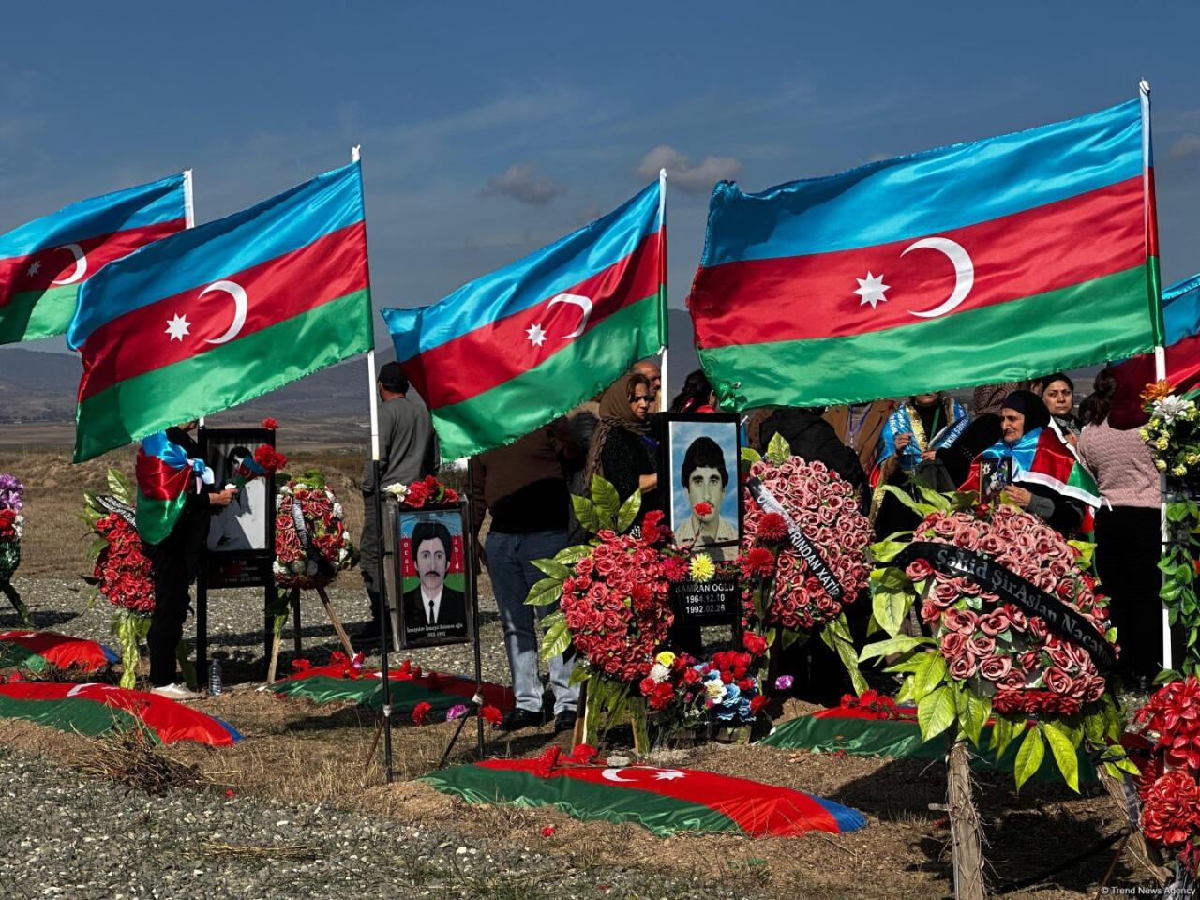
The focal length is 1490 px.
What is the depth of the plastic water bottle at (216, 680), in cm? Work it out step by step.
Opposite edges: (215, 658), (215, 696)
True size ≈ 27.5 cm
Size in the image = 696 - 658 = 38 px
Depth = focal length · true size / size in the image = 1490 · 27.5 / 38 = 1078.3 cm
